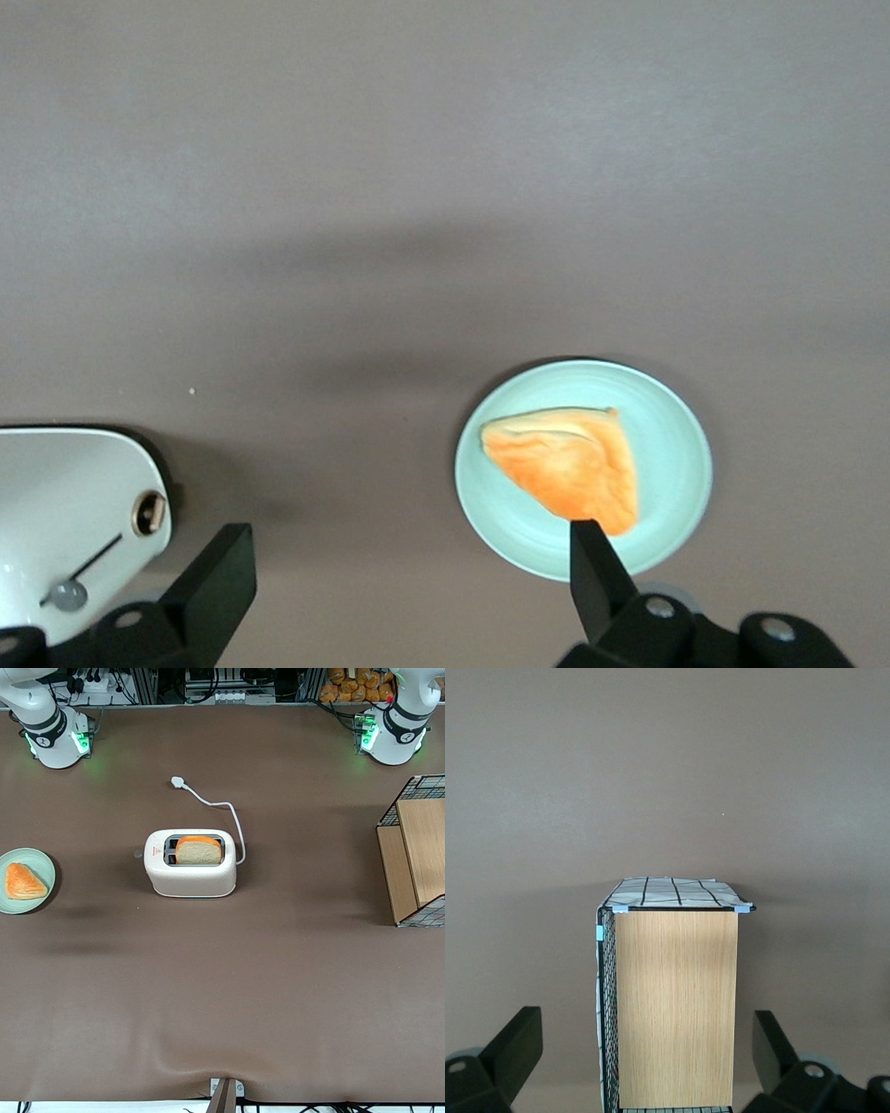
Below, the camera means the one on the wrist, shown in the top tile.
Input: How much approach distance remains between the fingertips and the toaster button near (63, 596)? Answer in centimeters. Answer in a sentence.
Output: Counting only the direction the gripper points, the toaster button near (63, 596) is ahead of the jaw tips by 19.2 centimeters.
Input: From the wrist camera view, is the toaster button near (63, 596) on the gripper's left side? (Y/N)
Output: Y
